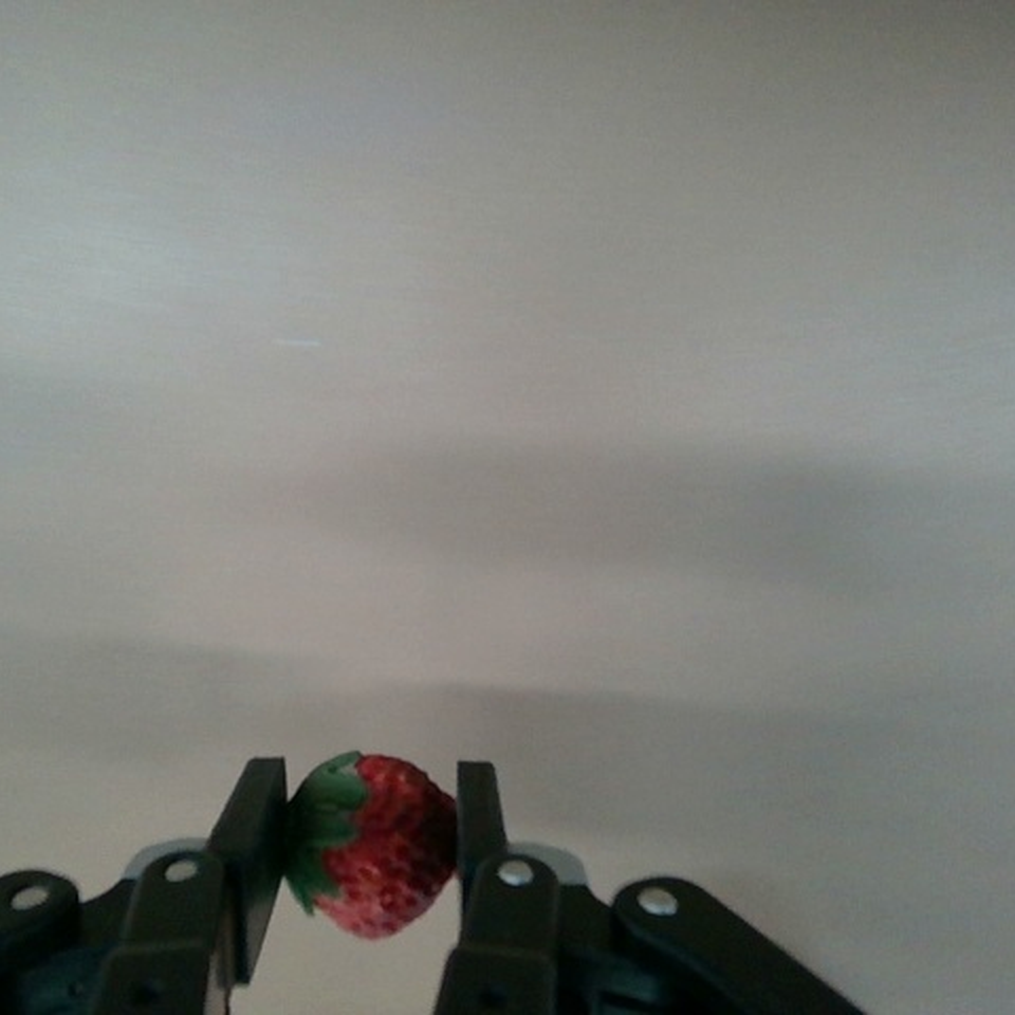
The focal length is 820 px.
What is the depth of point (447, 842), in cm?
14.7
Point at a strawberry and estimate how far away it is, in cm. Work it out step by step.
Location: (368, 846)
Edges: (363, 937), (381, 756)
Size in the image = √((381 - 363)² + (937 - 756)²) = 182 px
True size ≈ 3.1 cm
Distance from the camera = focal length · true size / size in the image = 820 · 3.1 / 182 = 14.0 cm
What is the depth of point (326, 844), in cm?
14.2
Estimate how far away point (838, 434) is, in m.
0.212
